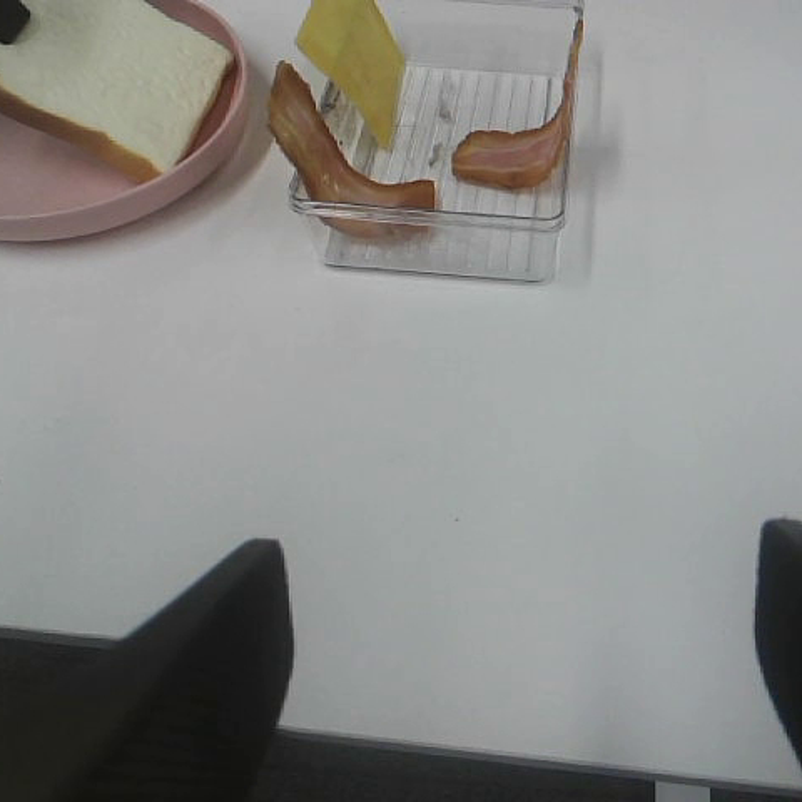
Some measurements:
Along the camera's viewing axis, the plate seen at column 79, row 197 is 45.0cm out.
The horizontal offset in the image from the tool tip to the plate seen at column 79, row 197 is 22.3cm left.
